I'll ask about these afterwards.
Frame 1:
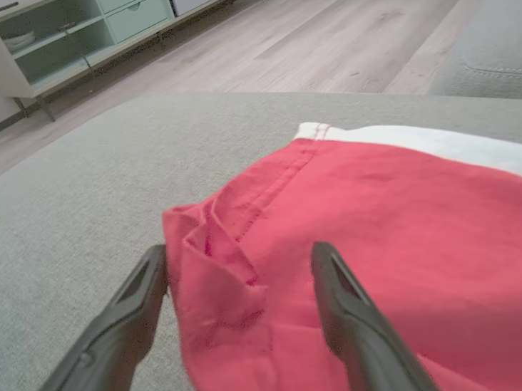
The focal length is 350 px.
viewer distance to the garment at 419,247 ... 0.13 m.
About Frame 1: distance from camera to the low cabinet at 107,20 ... 1.85 m.
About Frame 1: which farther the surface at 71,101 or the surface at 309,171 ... The surface at 71,101.
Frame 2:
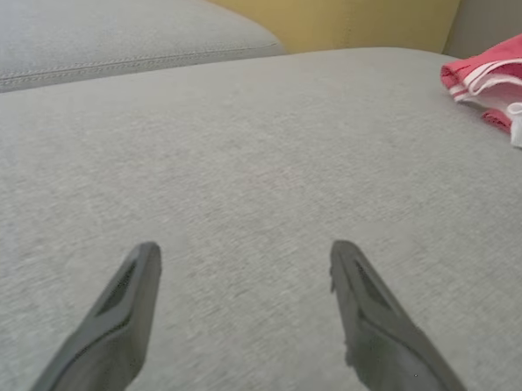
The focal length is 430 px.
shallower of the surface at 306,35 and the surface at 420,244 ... The surface at 420,244.
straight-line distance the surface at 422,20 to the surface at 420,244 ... 0.66 m.
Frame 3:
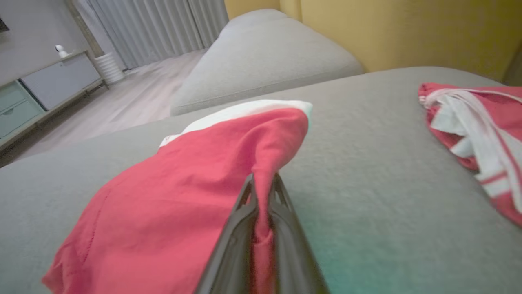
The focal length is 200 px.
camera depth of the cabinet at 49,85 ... 1.78 m.
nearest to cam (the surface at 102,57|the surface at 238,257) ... The surface at 238,257.
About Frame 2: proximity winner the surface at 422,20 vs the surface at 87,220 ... The surface at 87,220.
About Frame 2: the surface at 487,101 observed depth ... 0.32 m.
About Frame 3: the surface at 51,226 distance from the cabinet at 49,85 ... 2.49 m.
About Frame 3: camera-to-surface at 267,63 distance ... 0.55 m.
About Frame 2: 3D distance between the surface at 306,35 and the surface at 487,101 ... 0.43 m.
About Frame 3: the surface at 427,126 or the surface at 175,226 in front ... The surface at 175,226.
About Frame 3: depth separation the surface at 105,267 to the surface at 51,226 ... 0.09 m.
